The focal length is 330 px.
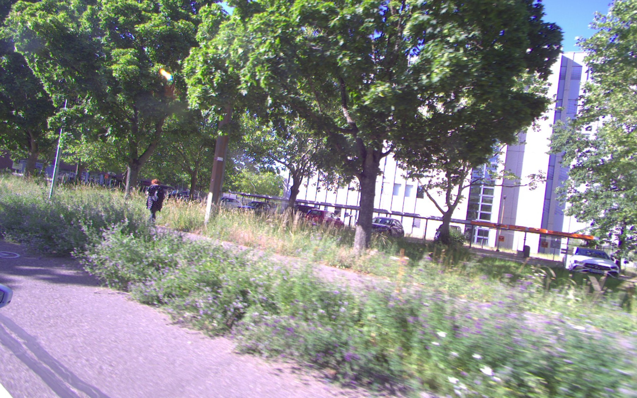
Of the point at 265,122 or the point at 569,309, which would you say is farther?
the point at 265,122

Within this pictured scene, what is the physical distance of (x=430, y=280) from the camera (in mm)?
7235

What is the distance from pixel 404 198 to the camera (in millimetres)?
50446

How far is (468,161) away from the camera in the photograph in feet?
28.7

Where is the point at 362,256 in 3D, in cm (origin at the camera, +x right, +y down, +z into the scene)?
(113, 126, 876)

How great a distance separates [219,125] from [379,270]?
328 inches

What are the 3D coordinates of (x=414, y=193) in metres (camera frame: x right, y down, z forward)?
(14.38, -2.16, 49.98)

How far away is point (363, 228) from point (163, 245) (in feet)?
18.5

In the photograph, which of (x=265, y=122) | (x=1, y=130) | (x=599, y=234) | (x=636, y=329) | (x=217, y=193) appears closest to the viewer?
(x=636, y=329)

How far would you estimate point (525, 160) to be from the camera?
4394 cm

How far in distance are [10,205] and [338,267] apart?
303 inches

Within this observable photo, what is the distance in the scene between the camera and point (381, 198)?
169 ft

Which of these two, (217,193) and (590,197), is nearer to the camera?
(217,193)

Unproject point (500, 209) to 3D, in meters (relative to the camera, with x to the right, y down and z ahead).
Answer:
(24.54, 0.20, 44.58)

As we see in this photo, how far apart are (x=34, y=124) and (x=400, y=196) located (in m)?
43.1

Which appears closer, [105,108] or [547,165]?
[105,108]

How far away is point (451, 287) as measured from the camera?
7.02 meters

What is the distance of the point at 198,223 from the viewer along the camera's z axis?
11.2 metres

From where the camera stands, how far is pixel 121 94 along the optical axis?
34.3ft

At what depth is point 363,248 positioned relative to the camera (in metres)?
9.12

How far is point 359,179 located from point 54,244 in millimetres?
7163

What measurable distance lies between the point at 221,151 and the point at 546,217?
1850 inches

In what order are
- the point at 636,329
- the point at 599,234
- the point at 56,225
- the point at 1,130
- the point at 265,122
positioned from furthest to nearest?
the point at 599,234, the point at 1,130, the point at 265,122, the point at 56,225, the point at 636,329
